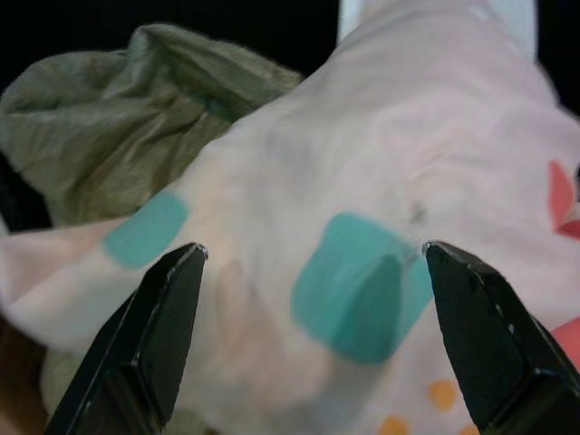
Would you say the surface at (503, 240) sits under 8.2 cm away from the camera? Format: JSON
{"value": false}
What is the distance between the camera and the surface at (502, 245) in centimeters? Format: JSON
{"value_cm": 14.7}
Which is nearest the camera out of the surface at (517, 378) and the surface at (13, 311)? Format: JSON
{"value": "surface at (517, 378)"}
